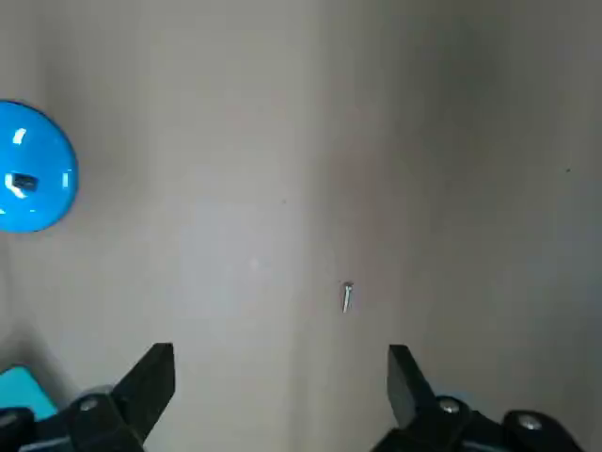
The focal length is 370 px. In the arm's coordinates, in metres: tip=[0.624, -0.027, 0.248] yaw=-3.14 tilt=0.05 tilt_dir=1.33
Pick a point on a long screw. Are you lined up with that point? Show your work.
Long screw: pixel (346, 298)
Where the gripper would land: (301, 236)
Gap right in the picture ≈ 0.051 m
Gap up in the picture ≈ -0.071 m
Picture right, in the arm's axes = (cos(yaw), sin(yaw)) = (cos(-3.14), sin(-3.14)) = (-1.000, -0.002)
Picture up, in the arm's axes = (-sin(yaw), cos(yaw)) = (0.002, -1.000)
Move = gap right · picture right + gap up · picture up = 0.051 · (-1.000, -0.002) + (-0.071) · (0.002, -1.000) = (-0.051, 0.071) m
Goal = tip + move = (0.624, -0.027) + (-0.051, 0.071) = (0.573, 0.044) m
Length of the move = √((-0.051)² + 0.071²) = 0.087 m
Lined up (within 0.02 m)? 0.087 ≥ 0.02, so no
